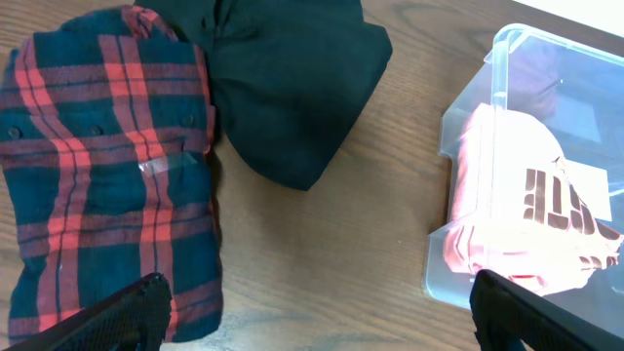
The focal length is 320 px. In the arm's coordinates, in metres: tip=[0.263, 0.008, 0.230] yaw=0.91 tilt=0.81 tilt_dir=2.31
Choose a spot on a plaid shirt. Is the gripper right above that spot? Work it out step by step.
Plaid shirt: at (107, 110)
Spot straight below the gripper: (271, 286)
Error right in the image ≈ -0.151 m
Error up in the image ≈ 0.141 m
Image right, in the arm's axes = (cos(yaw), sin(yaw)) = (cos(0.91), sin(0.91)) = (0.614, 0.790)
Image up, in the arm's axes = (-sin(yaw), cos(yaw)) = (-0.790, 0.614)
Move = error right × image right + error up × image up = -0.151 × (0.614, 0.790) + 0.141 × (-0.790, 0.614) = (-0.204, -0.033) m
Target = tip + move = (0.263, 0.008) + (-0.204, -0.033) = (0.059, -0.025) m
Distance to move = √((-0.204)² + (-0.033)²) = 0.207 m
Lined up (within 0.02 m)? 0.207 ≥ 0.02, so no
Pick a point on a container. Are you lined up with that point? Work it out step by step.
Container: at (560, 120)
Spot straight below the gripper: (271, 286)
Error right in the image ≈ 0.333 m
Error up in the image ≈ 0.192 m
Image right, in the arm's axes = (cos(yaw), sin(yaw)) = (cos(0.91), sin(0.91)) = (0.614, 0.790)
Image up, in the arm's axes = (-sin(yaw), cos(yaw)) = (-0.790, 0.614)
Move = error right × image right + error up × image up = 0.333 × (0.614, 0.790) + 0.192 × (-0.790, 0.614) = (0.053, 0.381) m
Target = tip + move = (0.263, 0.008) + (0.053, 0.381) = (0.316, 0.389) m
Distance to move = √(0.053² + 0.381²) = 0.385 m
Lined up (within 0.02 m)? 0.385 ≥ 0.02, so no
